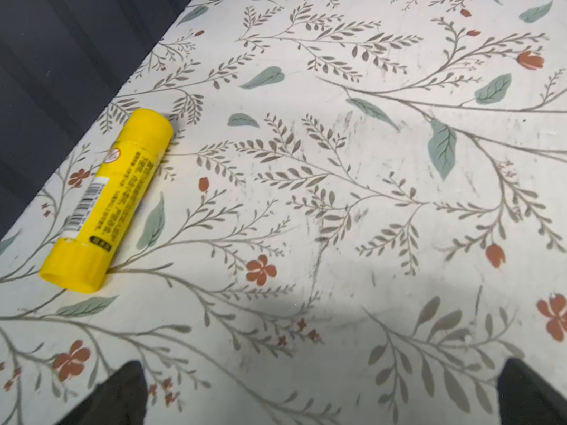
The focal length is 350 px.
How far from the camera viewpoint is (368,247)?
16.8 centimetres

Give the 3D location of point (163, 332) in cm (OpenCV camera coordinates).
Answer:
(-5.2, 5.0, 17.2)

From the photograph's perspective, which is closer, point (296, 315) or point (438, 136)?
point (296, 315)

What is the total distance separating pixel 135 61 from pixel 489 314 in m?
0.356

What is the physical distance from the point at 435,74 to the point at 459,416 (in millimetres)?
176

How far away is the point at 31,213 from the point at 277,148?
15.0cm

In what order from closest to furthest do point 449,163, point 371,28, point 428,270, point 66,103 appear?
point 428,270 → point 449,163 → point 371,28 → point 66,103

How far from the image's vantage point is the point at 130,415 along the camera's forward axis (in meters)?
0.097

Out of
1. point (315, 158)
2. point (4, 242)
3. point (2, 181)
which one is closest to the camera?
point (315, 158)

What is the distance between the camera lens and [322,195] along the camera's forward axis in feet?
0.616

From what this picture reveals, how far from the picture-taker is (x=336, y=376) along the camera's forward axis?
0.145 metres

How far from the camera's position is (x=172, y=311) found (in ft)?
0.578

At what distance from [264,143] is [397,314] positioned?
4.67 inches

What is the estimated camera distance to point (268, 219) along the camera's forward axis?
0.617 ft

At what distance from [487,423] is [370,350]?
46 mm

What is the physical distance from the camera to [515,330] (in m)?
0.136

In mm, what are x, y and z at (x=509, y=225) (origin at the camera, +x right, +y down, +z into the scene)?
(105, 6, 156)

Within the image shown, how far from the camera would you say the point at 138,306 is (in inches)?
7.16

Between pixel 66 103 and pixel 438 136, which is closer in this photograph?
pixel 438 136

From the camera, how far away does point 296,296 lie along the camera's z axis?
0.165 metres

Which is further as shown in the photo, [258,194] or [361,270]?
[258,194]

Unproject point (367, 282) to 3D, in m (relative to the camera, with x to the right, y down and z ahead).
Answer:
(0.038, 0.029, 0.160)

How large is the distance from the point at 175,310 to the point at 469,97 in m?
0.193
